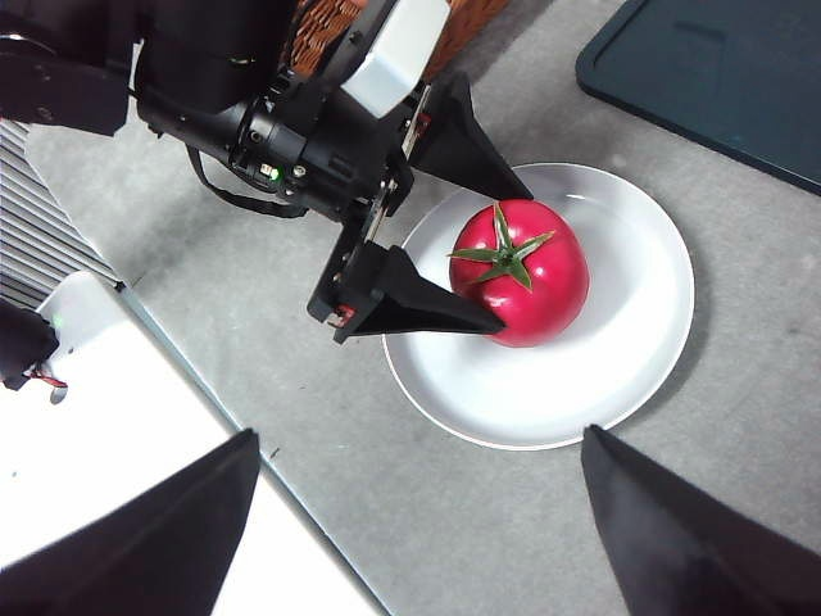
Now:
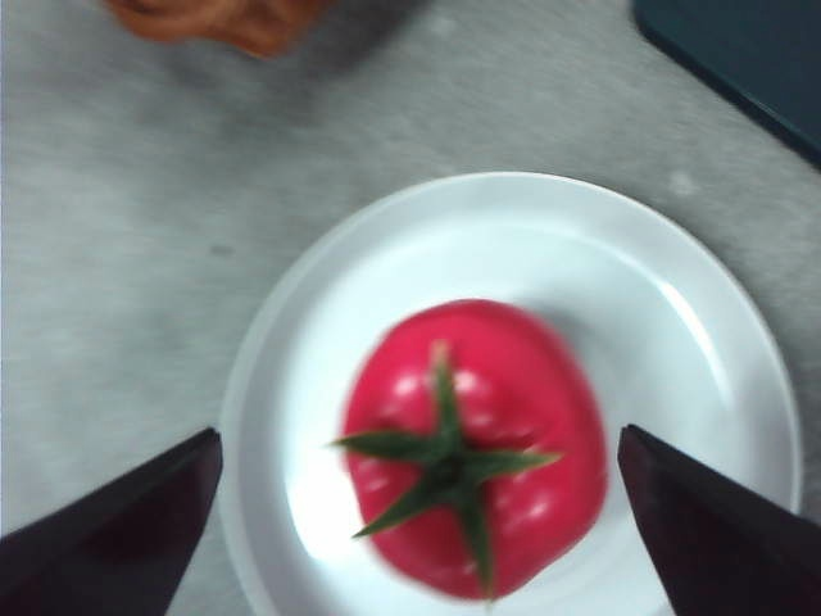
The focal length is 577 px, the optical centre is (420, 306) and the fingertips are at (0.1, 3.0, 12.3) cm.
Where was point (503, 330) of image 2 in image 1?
[529, 206]
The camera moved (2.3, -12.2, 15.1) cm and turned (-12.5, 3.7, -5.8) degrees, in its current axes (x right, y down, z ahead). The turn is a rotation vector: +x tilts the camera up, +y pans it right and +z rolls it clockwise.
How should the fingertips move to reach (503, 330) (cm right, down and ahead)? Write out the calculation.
In image 1: (529, 206)
Lens distortion: small
Without the rotation = (529, 206) rotated by (12.5, -3.7, 5.8) degrees = (513, 82)
Disparity in y = 82 - 330 = -248 px
Pixels from centre = 82 - 306 = -224 px
Depth = (focal length · move down - pixels from centre · move ahead) / disparity = (577 · (-12.2) - (-224) · 15.1) / (-248) = (-7039.4 - (-3382.4)) / (-248) = -3657 / (-248) = 14.7 cm
Right of the camera = (x - centre x) · depth / focal length = (503 - 420) · 14.7 / 577 = 2.1 cm
Down from the camera = (y - centre y) · depth / focal length = (330 - 306) · 14.7 / 577 = 0.6 cm
Offset = (right, down, depth) - fingertips = (2.1, 0.6, 14.7) - (0.1, 3.0, 12.3) = (2.0, -2.4, 2.4) cm
Between the fingers? no
